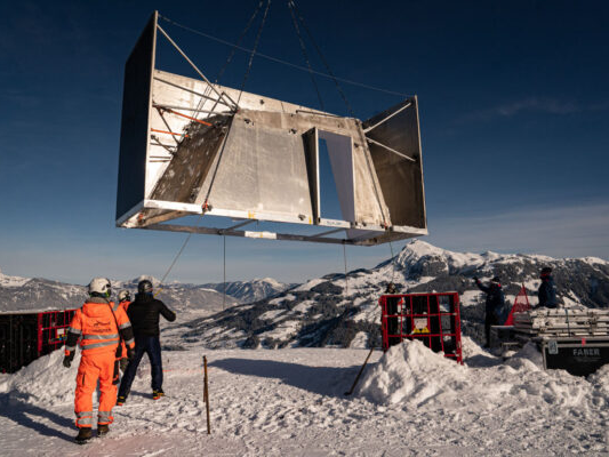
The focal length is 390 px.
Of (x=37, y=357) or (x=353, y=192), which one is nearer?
(x=353, y=192)

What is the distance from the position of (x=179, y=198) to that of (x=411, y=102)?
5.60 m

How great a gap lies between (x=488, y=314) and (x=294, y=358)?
624cm

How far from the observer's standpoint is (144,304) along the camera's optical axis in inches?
304

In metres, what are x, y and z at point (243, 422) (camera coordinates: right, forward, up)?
(-0.95, 6.10, -3.04)

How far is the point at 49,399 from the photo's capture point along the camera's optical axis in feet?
25.0

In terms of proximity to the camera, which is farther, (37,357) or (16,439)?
(37,357)

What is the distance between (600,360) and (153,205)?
347 inches

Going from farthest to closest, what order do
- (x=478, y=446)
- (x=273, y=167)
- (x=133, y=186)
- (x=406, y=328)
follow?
(x=406, y=328) > (x=273, y=167) > (x=133, y=186) > (x=478, y=446)

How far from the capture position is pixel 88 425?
206 inches

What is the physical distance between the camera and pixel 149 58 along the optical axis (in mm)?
6105

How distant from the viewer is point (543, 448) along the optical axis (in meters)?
4.52

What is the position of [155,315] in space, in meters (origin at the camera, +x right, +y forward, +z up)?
(-2.97, 7.82, -1.75)

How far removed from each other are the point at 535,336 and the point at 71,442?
8965 mm

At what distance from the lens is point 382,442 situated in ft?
16.4

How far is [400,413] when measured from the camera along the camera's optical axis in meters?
6.15

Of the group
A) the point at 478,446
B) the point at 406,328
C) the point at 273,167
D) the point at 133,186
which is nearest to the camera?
the point at 478,446

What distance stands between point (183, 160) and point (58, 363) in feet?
18.3

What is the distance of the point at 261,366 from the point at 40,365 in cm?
528

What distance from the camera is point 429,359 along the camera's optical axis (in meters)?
7.51

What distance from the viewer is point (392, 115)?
9.11m

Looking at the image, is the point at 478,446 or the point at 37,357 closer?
the point at 478,446

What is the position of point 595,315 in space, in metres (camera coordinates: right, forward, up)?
(6.21, 8.10, -1.86)
